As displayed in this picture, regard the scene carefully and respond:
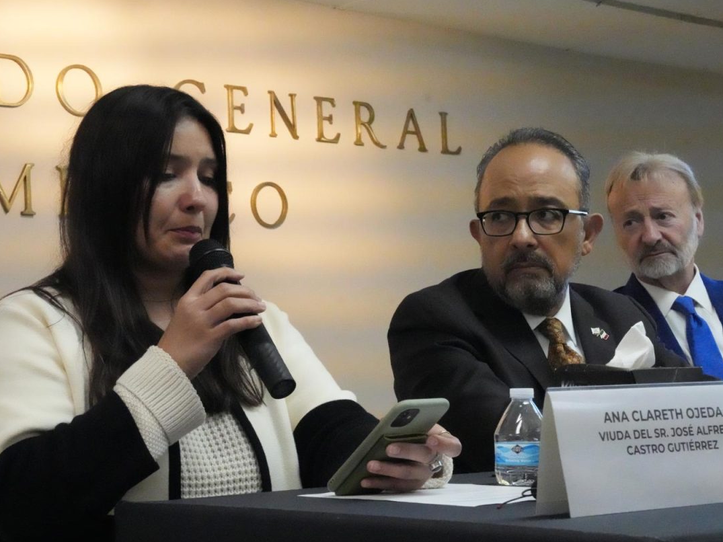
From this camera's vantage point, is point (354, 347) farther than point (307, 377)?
Yes

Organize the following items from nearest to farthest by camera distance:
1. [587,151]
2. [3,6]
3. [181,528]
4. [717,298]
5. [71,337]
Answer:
[181,528]
[71,337]
[717,298]
[3,6]
[587,151]

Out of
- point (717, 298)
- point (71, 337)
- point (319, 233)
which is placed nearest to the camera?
point (71, 337)

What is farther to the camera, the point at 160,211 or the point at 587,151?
the point at 587,151

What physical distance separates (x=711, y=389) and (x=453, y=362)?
1.11m

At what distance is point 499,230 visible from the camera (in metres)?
2.54

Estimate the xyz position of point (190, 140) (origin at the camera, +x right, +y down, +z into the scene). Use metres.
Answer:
(-0.28, -0.21, 1.91)

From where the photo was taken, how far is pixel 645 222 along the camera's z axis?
3.39 metres

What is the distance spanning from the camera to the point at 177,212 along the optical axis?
185 centimetres

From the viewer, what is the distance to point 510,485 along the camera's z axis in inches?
60.0

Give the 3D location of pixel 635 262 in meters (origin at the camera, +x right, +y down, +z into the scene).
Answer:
(0.79, -0.02, 3.37)

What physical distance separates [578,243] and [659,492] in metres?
1.53

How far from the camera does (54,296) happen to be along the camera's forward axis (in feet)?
5.91

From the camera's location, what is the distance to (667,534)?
878mm

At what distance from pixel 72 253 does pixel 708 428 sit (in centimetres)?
110

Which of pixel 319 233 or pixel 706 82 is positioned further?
pixel 706 82

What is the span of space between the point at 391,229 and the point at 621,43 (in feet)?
5.94

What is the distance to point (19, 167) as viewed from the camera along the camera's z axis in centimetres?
449

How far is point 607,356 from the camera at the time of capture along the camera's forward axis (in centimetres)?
245

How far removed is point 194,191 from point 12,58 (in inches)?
115

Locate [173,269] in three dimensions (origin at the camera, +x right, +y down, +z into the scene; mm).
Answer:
(-308, -3, 1921)

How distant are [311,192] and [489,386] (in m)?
3.21

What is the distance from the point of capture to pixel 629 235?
11.1 feet
